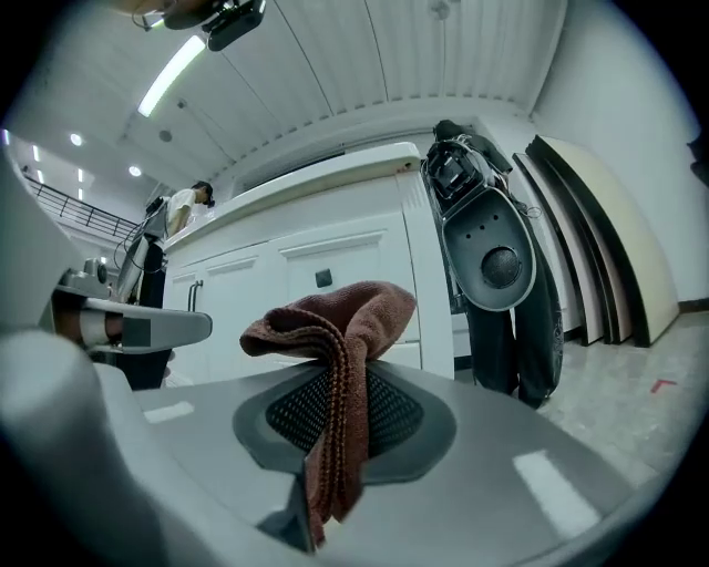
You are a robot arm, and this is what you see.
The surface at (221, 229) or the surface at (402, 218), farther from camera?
surface at (221, 229)
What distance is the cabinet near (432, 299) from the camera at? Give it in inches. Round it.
10
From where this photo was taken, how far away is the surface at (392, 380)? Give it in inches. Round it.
3
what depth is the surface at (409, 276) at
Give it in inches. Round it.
11
